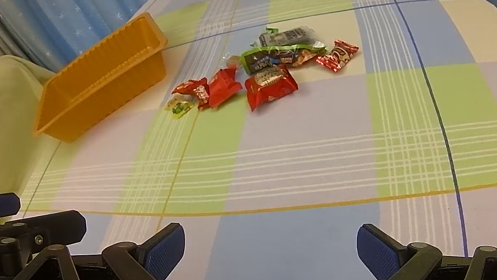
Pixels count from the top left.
If you cut the picture in two and binned the half without the orange plastic tray at 83,107, which half, right or left, did you bin?
Right

Would a gripper nudging the orange plastic tray at 83,107 straight to the image's vertical midline push it left or right?
Right

